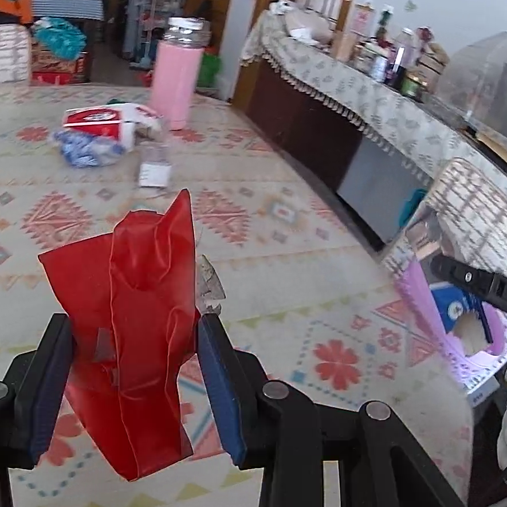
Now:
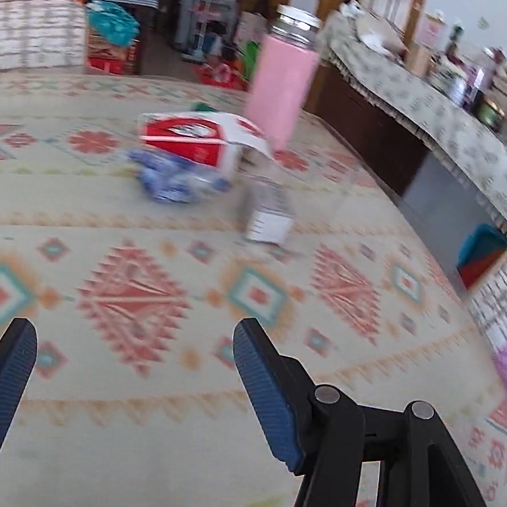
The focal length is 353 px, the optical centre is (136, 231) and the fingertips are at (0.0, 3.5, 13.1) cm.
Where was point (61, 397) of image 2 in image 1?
[8, 274]
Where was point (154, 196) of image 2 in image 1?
[73, 163]
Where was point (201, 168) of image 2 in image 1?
[103, 139]
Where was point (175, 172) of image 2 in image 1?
[85, 144]
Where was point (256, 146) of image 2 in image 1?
[149, 123]
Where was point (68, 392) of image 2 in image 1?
[12, 271]
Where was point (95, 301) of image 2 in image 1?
[31, 224]
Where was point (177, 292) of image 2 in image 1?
[86, 216]
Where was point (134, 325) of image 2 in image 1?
[56, 235]
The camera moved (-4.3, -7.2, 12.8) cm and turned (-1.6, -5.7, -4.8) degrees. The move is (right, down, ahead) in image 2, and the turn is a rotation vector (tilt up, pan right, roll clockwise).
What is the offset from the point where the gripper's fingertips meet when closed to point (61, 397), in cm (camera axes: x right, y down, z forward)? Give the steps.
Match in image 1: (8, 274)
Lens distortion: too large to triangulate
Estimated depth ~ 17.9 cm
Right of the camera ~ -4.2 cm
Down from the camera ~ 9.3 cm
From the fingertips = (right, down, depth) - fingertips = (-4.2, 9.3, 17.9) - (0.0, 3.5, 13.1) = (-4.2, 5.8, 4.8) cm
Would closing now pinch that exact spot? no
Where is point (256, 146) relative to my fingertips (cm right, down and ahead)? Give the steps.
Match in image 1: (149, 123)
Lens distortion: too large to triangulate
Estimated depth ~ 31.5 cm
Right of the camera ~ 11.5 cm
Down from the camera ~ -8.1 cm
From the fingertips = (right, down, depth) - fingertips = (11.5, -8.1, 31.5) - (0.0, 3.5, 13.1) = (11.5, -11.6, 18.4) cm
Would closing now pinch that exact spot? no
